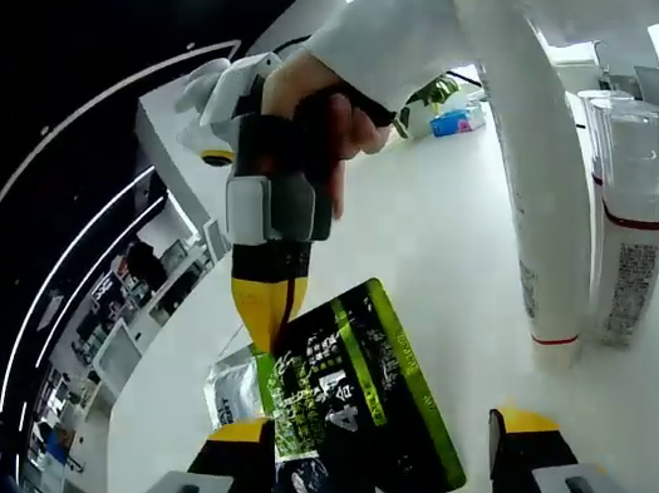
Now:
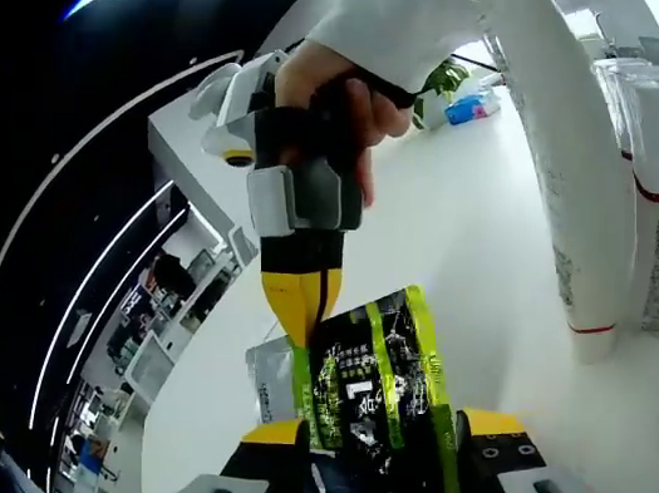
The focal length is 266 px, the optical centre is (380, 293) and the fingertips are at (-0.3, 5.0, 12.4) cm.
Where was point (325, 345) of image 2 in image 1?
[291, 346]
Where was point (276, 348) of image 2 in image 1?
[237, 360]
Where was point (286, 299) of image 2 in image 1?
[254, 304]
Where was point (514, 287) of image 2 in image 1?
[480, 297]
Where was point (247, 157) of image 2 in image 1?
[227, 158]
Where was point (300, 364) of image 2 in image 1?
[265, 369]
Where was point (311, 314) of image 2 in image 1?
[281, 318]
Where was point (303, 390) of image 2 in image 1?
[269, 393]
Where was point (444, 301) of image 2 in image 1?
[410, 300]
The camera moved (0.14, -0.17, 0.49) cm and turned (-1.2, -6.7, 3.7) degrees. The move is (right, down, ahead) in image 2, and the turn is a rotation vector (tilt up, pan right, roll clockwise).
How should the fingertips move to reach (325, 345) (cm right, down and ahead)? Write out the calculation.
Same point in image 1: (291, 346)
Lens distortion: small
Corrected for the turn = (291, 346) rotated by (1.2, 6.7, -3.7) degrees = (328, 343)
Disparity in x = 328 - 325 = 3 px, too small to triangulate
Depth by eye ≈ 14.1 cm
Right of the camera = (x - centre x) * depth / focal length = (325 - 380) * 14.1 / 266 = -2.9 cm
Down from the camera = (y - centre y) * depth / focal length = (345 - 293) * 14.1 / 266 = 2.8 cm
From the fingertips = (right, down, depth) - fingertips = (-2.9, 2.8, 14.1) - (-0.3, 5.0, 12.4) = (-2.6, -2.2, 1.7) cm
Between the fingers? no
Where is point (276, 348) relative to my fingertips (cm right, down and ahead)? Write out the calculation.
Same point in image 1: (237, 360)
Lens distortion: too large to triangulate
Depth by eye ≈ 16.3 cm
Right of the camera ≈ -6.8 cm
Down from the camera ≈ 3.6 cm
From the fingertips = (right, down, depth) - fingertips = (-6.8, 3.6, 16.3) - (-0.3, 5.0, 12.4) = (-6.5, -1.4, 3.9) cm
Between the fingers? no
